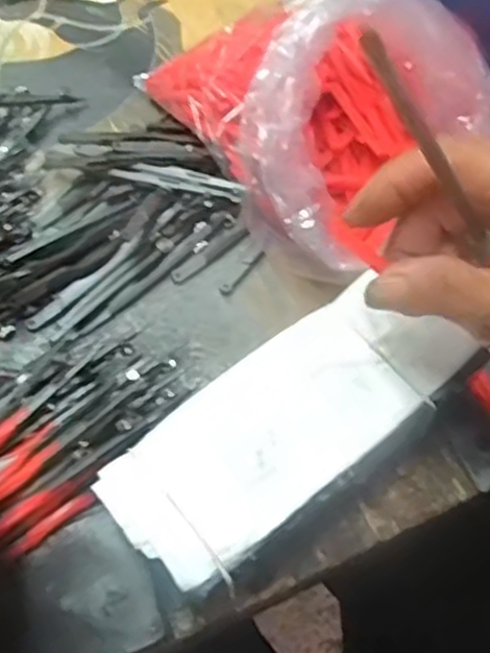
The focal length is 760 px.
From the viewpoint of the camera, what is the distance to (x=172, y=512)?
28.1 cm

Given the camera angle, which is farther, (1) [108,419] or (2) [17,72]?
(2) [17,72]

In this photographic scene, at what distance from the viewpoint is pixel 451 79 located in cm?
35.5

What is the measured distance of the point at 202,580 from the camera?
0.270 m

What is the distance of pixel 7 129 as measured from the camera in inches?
16.11

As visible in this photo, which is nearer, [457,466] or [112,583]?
[112,583]

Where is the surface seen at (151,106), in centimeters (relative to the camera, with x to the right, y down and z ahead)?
(-5.3, -12.4, 42.2)

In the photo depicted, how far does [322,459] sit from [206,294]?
4.55 inches

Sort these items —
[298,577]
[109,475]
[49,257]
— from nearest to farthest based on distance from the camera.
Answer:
1. [109,475]
2. [298,577]
3. [49,257]

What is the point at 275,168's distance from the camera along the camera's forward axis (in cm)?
33.8

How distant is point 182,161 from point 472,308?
188 millimetres

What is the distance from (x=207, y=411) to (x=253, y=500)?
39 mm

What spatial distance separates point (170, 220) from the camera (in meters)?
0.377

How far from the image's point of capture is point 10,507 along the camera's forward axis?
0.298m

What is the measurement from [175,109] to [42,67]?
0.331 ft

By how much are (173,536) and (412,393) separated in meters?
0.107

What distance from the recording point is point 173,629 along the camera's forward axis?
303 millimetres

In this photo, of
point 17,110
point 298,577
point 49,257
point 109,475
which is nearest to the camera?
point 109,475

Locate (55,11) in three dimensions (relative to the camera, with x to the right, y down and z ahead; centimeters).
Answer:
(-11.7, -19.4, 45.5)

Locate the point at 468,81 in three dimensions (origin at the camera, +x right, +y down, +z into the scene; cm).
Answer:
(10.6, -11.6, 35.5)

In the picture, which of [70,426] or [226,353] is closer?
[70,426]

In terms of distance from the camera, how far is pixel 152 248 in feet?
1.228
